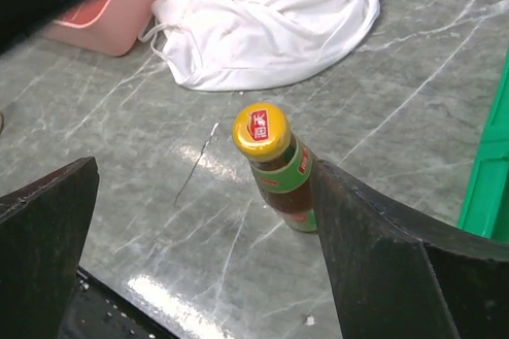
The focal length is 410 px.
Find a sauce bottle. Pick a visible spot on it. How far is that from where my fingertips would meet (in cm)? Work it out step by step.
Where the fingertips would meet: pixel (201, 169), depth: about 14.9 cm
Sauce bottle: pixel (280, 159), depth: about 23.5 cm
Ahead = object depth - fingertip depth = 23.5 - 14.9 = 8.6 cm
Right of the fingertips: about 4.3 cm
Down from the fingertips: about 0.5 cm
Straight-line distance = sqrt(ahead^2 + right^2 + down^2) = sqrt(8.6^2 + 4.3^2 + 0.5^2) = 9.6 cm
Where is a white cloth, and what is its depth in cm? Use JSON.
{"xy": [282, 4], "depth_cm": 47.6}
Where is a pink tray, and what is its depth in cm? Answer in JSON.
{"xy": [106, 25], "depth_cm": 50.5}
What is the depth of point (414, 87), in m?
0.403
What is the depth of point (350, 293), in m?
0.105
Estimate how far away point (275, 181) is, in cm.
25.8
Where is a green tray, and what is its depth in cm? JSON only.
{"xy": [502, 193], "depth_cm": 29.9}
